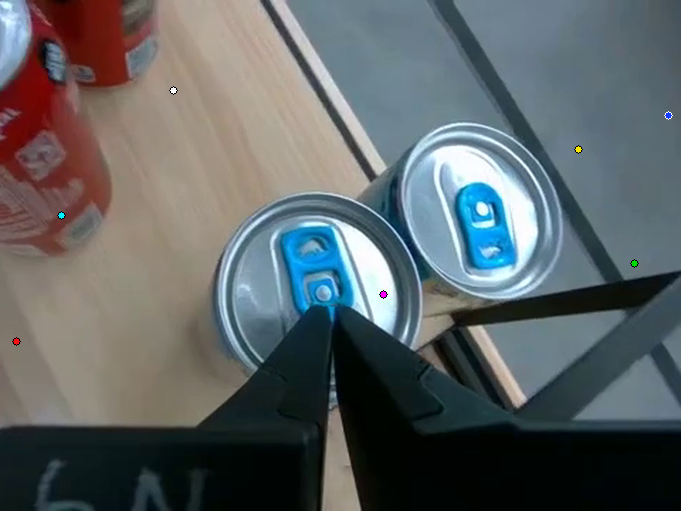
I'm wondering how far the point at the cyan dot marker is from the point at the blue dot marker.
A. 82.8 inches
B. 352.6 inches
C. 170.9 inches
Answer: A
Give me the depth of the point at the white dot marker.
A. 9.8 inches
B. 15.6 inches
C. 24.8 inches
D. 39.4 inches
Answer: A
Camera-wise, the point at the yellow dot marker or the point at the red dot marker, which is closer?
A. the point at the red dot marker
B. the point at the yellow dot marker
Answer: A
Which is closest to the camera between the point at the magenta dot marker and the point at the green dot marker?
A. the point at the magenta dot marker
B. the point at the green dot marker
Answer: A
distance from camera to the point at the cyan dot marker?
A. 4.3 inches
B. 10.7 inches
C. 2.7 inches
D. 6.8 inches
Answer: D
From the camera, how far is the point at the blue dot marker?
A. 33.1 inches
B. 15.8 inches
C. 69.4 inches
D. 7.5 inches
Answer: C
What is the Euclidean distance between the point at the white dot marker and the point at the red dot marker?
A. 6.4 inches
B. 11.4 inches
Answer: A
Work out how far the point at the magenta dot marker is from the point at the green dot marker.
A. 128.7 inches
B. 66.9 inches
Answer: B
